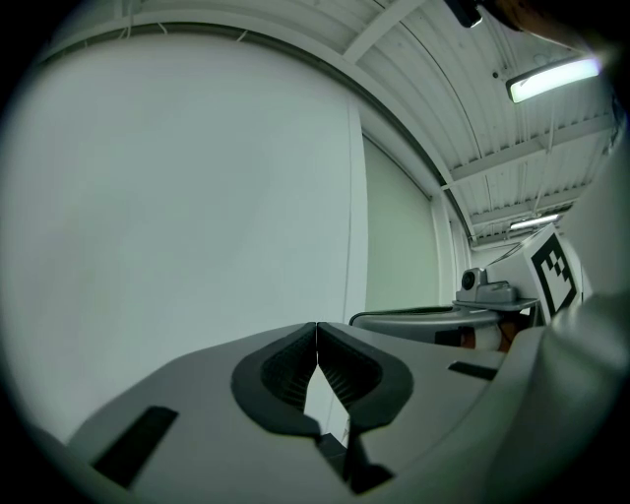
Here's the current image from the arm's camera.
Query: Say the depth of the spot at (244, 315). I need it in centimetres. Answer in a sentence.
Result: The distance from the camera to the spot at (244, 315) is 29.8 centimetres.
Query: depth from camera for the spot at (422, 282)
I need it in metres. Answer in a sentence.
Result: Along the camera's viewing axis, the spot at (422, 282) is 1.173 metres out.
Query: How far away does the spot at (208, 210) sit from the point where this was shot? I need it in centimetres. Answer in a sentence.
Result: The distance from the camera to the spot at (208, 210) is 29.0 centimetres.
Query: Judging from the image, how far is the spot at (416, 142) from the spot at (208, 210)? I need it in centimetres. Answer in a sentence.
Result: As the crow flies, the spot at (416, 142) to the spot at (208, 210) is 205.6 centimetres.
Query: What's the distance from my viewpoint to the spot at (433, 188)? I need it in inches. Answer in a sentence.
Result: The spot at (433, 188) has a depth from the camera of 61.4 inches.
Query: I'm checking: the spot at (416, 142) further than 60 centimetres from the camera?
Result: yes
